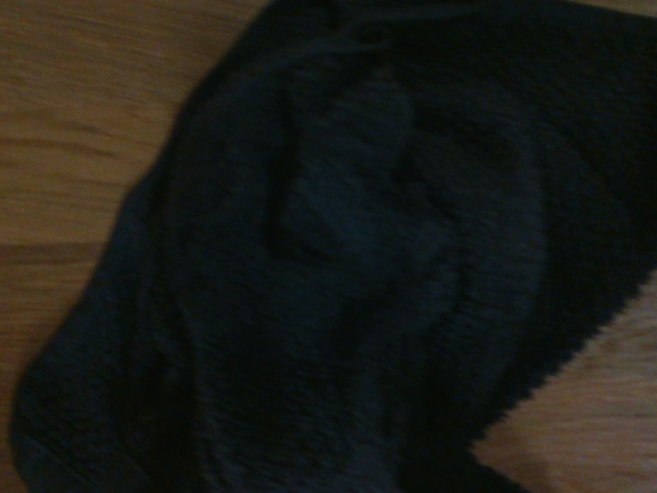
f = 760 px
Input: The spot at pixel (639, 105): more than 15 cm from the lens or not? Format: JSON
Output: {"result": true}
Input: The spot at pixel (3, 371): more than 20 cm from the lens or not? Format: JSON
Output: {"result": true}
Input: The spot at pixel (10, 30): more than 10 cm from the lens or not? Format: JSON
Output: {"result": true}
